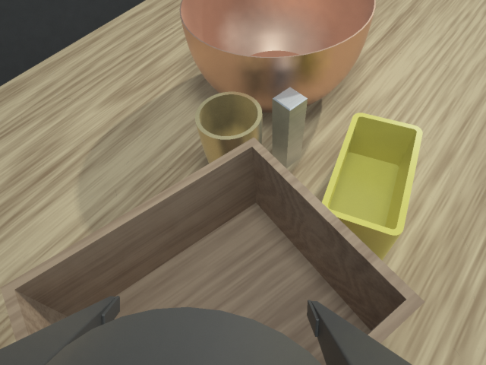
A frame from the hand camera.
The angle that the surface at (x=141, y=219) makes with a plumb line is 0 degrees.
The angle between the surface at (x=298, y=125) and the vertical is 0 degrees.
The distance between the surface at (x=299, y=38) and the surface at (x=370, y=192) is 22 centimeters.
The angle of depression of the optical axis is 55 degrees.
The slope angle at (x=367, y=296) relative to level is 90 degrees.
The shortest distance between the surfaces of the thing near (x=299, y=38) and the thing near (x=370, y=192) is 4 centimeters.
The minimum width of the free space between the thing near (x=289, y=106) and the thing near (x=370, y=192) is 4 centimeters.
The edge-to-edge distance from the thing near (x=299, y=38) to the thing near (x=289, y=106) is 1 centimeter.
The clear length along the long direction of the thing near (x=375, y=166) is 10 centimeters.
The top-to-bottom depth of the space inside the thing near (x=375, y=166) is 5 centimeters.
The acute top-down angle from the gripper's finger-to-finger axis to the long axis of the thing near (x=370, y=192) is 67 degrees.
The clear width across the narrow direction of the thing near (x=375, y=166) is 5 centimeters.
